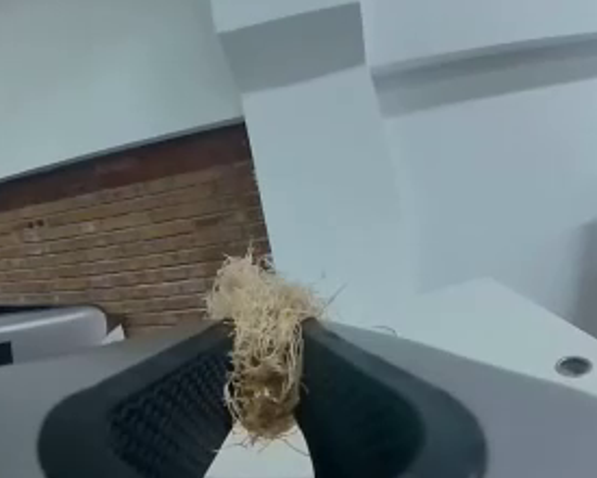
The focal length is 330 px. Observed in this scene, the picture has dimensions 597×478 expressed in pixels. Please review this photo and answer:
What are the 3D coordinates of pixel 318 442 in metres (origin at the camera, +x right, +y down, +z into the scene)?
(0.007, 0.068, 0.107)

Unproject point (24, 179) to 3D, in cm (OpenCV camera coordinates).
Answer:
(-120.1, -20.4, 115.5)

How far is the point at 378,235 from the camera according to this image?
3.191ft

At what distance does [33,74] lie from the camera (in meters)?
0.95

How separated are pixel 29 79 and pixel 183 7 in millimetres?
719

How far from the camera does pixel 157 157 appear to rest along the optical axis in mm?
1134

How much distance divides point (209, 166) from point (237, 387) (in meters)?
1.12

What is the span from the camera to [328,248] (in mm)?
992

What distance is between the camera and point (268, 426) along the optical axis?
4.58 inches

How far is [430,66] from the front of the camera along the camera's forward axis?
103.2 cm

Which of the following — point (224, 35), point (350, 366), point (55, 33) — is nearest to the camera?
point (350, 366)

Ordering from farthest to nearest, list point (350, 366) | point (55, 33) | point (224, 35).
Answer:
point (55, 33) → point (224, 35) → point (350, 366)

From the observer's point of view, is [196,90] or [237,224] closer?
[196,90]

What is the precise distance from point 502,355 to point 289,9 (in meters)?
0.94

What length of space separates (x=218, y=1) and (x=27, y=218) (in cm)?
124.2

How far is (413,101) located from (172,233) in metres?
1.01

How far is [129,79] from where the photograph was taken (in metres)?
0.96

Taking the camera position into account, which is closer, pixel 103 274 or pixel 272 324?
pixel 272 324

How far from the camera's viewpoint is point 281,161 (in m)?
0.95

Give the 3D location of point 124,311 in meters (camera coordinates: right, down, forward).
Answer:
(-0.690, 0.319, 1.249)

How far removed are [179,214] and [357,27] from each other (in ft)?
2.90

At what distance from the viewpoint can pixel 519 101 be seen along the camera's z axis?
105.6cm

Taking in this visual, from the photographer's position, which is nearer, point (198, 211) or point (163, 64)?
point (163, 64)
